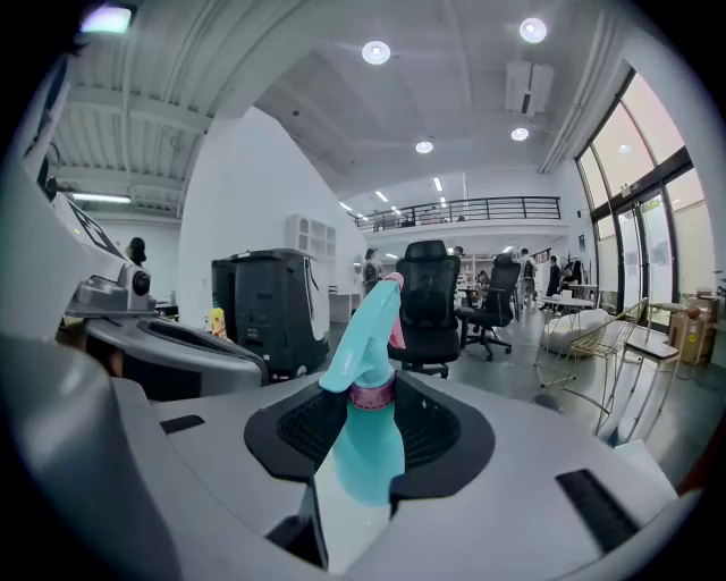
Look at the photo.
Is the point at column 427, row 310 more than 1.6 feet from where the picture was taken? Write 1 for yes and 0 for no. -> 1
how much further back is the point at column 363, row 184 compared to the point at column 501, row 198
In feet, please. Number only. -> 7
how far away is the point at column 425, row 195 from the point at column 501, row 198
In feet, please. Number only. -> 10
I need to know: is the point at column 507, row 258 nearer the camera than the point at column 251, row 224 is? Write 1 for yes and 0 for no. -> 1
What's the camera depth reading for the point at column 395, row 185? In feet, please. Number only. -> 19
